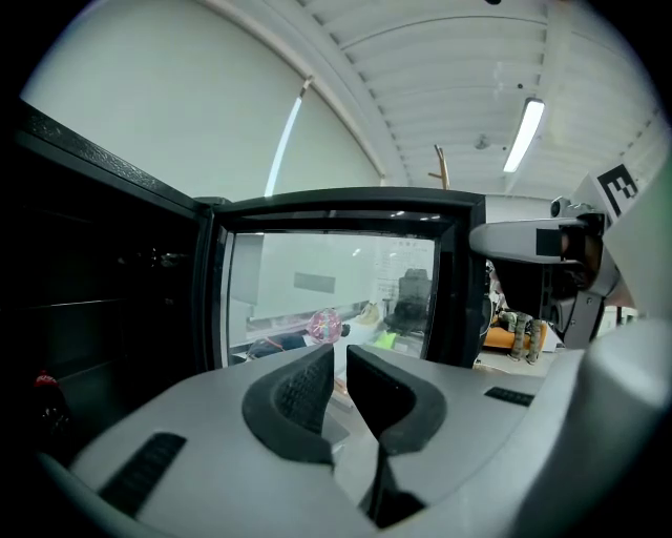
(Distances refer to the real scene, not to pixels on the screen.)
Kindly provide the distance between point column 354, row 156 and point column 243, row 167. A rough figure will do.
Straight line: 138cm.
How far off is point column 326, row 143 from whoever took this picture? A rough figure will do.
Roughly 122cm.
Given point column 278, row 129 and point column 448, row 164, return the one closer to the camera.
Point column 278, row 129 is in front.
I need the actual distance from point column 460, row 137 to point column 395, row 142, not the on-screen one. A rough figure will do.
roughly 94cm
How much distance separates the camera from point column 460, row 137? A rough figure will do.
About 147cm.
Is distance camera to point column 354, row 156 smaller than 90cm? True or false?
false
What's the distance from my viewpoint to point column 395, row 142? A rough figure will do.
195cm from the camera.
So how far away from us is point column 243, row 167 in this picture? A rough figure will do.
I'd say 71cm.
